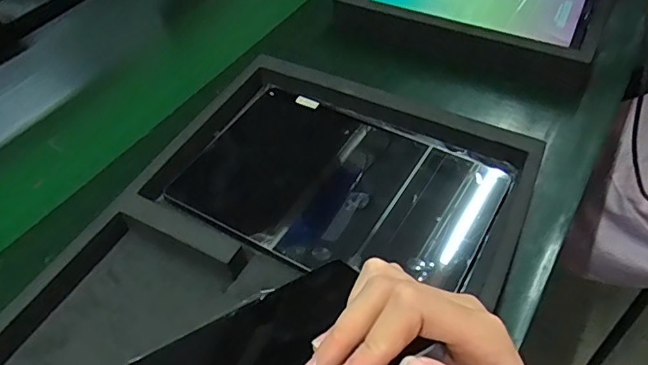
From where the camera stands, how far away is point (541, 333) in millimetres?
1146

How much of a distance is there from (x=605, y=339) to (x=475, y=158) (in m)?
0.89

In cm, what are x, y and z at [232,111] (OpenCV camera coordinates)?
(-9.0, -6.9, 50.4)

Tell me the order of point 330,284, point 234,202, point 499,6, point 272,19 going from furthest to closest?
point 272,19 → point 499,6 → point 234,202 → point 330,284

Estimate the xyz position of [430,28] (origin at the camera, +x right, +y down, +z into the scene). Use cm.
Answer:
(11.8, -17.1, 56.7)

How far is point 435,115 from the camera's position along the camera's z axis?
472 mm

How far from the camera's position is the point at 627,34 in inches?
24.19

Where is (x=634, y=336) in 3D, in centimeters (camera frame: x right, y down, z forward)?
(66.4, 32.9, 109.6)

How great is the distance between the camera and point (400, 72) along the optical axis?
23.10 inches

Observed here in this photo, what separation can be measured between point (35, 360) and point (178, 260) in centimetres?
11.7

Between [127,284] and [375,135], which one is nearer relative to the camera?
[127,284]

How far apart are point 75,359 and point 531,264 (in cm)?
34.5

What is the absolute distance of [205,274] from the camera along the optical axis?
15.67 inches

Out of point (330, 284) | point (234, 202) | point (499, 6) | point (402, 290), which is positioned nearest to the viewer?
point (402, 290)

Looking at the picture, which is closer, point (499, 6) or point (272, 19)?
point (499, 6)

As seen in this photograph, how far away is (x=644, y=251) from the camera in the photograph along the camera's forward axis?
69.3 cm

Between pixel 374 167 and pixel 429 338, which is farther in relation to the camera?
pixel 374 167

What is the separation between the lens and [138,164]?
51.4cm

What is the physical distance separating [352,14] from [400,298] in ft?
1.57

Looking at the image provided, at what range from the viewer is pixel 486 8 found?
690 mm

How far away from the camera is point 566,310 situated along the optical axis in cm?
111.3

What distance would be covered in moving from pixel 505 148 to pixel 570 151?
3.11 inches

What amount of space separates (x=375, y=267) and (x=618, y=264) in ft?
2.02
